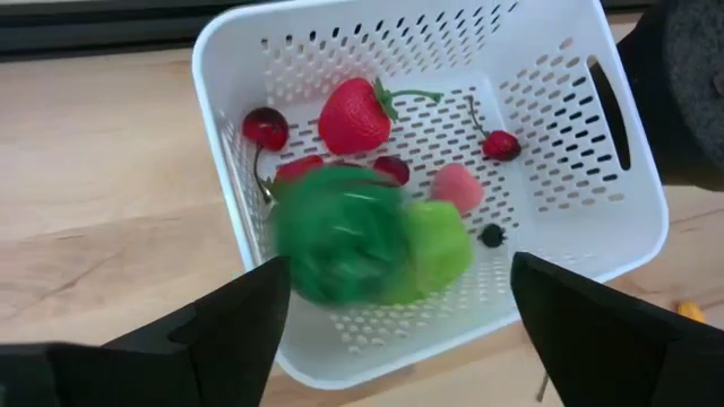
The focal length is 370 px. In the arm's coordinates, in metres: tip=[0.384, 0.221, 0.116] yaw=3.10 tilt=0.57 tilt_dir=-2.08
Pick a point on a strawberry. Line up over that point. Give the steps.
Strawberry: at (353, 113)
Going straight down, the gripper lands at: (328, 268)
Gap right in the image ≈ 0.006 m
Gap up in the image ≈ 0.083 m
Image right, in the arm's axes = (cos(yaw), sin(yaw)) = (cos(3.10), sin(3.10)) = (-0.999, 0.042)
Image up, in the arm's axes = (-sin(yaw), cos(yaw)) = (-0.042, -0.999)
Move = gap right × image right + gap up × image up = 0.006 × (-0.999, 0.042) + 0.083 × (-0.042, -0.999) = (-0.009, -0.083) m
Target = tip + move = (0.384, 0.221) + (-0.009, -0.083) = (0.375, 0.138) m
Length of the move = √((-0.009)² + (-0.083)²) = 0.083 m
Lined up to begin with (within 0.02 m)? 0.083 ≥ 0.02, so no
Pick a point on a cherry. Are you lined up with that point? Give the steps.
Cherry: at (266, 129)
Going straight down, the gripper lands at: (328, 268)
Gap right in the image ≈ -0.040 m
Gap up in the image ≈ 0.077 m
Image right, in the arm's axes = (cos(yaw), sin(yaw)) = (cos(3.10), sin(3.10)) = (-0.999, 0.042)
Image up, in the arm's axes = (-sin(yaw), cos(yaw)) = (-0.042, -0.999)
Move = gap right × image right + gap up × image up = -0.040 × (-0.999, 0.042) + 0.077 × (-0.042, -0.999) = (0.037, -0.079) m
Target = tip + move = (0.384, 0.221) + (0.037, -0.079) = (0.421, 0.142) m
Length of the move = √(0.037² + (-0.079)²) = 0.087 m
Lined up (within 0.02 m)? 0.087 ≥ 0.02, so no
